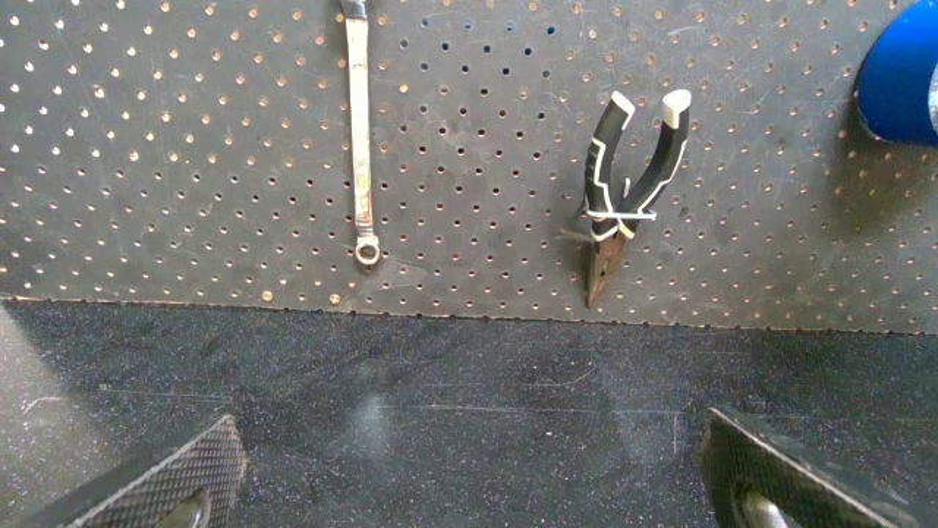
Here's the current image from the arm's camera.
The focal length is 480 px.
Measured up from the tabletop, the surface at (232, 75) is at 0.173 metres.
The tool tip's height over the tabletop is 0.151 metres.
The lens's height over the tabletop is 0.231 metres.
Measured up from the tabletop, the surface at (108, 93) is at 0.158 metres.
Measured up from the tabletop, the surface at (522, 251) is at 0.059 metres.
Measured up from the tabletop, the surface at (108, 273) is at 0.026 metres.
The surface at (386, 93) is 0.166 metres above the tabletop.
